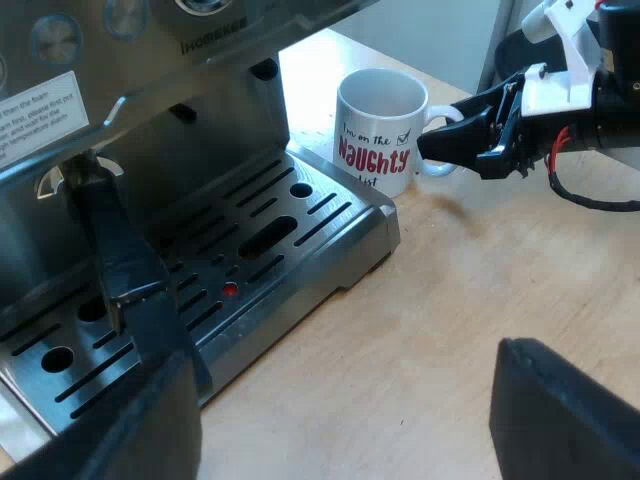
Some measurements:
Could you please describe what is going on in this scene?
A metal espresso machine with a slotted tray stands on a light wood-coloured surface, with a black handle attached under its front. Beyond it, a black and white robotic gripper is at the handle of a white mug. Two dark, blurry gripper fingers also reach in from the bottom edge of the view.
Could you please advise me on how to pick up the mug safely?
Please grip it gently but securely by its handle and keep it upright, in case there is liquid inside.
Can you tell if the brushed-steel espresso machine near [121, 111] is closer to the camera than the spot at [624, 336]?
yes
Judging by depth only, is the spot at [184, 395] nearer to the viewer than the spot at [414, 369]?
yes
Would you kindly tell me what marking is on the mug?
It has printed lettering that reads "I'm on the Naughty list", with "Naughty" in large red letters and a ticked box above it.
